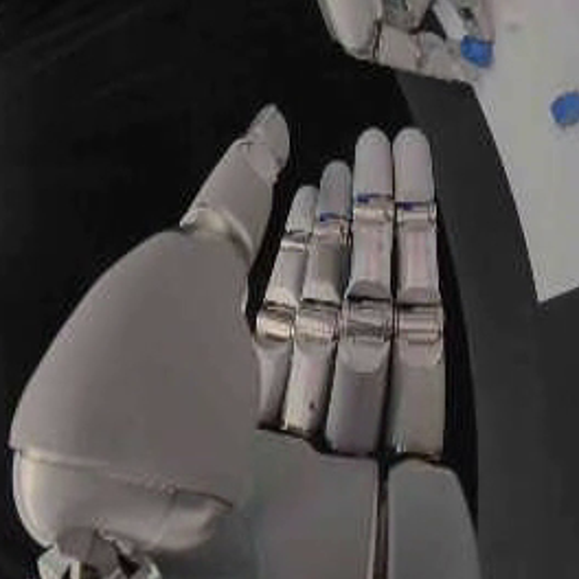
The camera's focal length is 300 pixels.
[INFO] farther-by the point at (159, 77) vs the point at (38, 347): 12.0 centimetres
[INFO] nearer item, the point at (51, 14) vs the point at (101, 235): The point at (101, 235)
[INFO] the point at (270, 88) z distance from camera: 64.5 centimetres
